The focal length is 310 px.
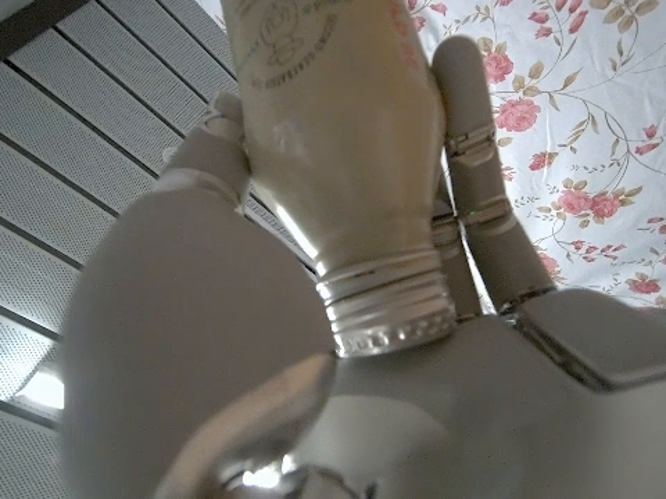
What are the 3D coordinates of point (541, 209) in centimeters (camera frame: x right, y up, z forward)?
(43.2, 7.5, 64.3)

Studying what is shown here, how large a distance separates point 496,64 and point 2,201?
1.009m

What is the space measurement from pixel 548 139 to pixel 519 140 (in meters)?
0.044

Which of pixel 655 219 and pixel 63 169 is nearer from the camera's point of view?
pixel 655 219

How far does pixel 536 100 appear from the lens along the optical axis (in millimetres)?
509

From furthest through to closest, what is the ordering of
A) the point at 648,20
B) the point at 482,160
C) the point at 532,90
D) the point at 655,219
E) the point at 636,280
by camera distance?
1. the point at 636,280
2. the point at 655,219
3. the point at 532,90
4. the point at 648,20
5. the point at 482,160

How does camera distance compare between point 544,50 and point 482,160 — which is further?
point 544,50

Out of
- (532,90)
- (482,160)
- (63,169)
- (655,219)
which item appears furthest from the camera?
(63,169)

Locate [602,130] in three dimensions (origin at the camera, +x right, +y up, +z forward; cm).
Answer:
(43.2, 17.4, 50.1)

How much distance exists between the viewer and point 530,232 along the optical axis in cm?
69.2

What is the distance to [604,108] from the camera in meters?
0.480

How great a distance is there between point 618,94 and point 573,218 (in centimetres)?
23.3

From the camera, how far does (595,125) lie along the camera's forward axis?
49.9cm

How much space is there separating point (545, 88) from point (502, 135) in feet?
0.300

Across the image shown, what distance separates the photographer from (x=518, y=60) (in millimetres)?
481

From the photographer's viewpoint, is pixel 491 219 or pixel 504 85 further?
pixel 504 85

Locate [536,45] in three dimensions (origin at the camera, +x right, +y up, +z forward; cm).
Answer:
(29.7, 27.5, 45.9)

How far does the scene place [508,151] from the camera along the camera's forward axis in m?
0.588

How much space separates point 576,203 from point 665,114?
6.94 inches

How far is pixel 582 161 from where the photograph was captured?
54.6cm

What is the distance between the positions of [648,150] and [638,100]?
87mm

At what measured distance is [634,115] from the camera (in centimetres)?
47.2

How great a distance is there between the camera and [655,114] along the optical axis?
0.461 meters
